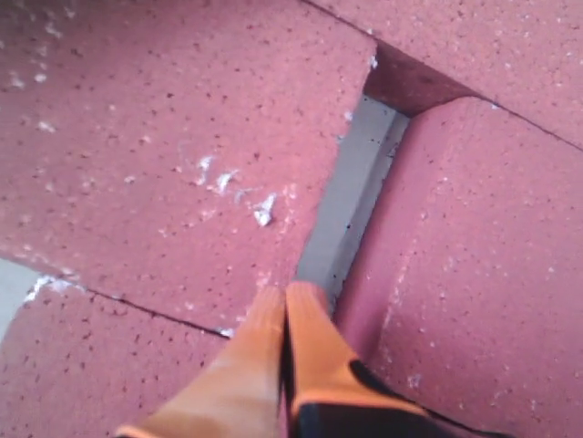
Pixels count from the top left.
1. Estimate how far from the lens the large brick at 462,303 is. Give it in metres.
0.168 m
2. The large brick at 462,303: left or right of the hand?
Right
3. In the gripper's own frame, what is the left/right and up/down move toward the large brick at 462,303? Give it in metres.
Right 0.065 m and down 0.023 m
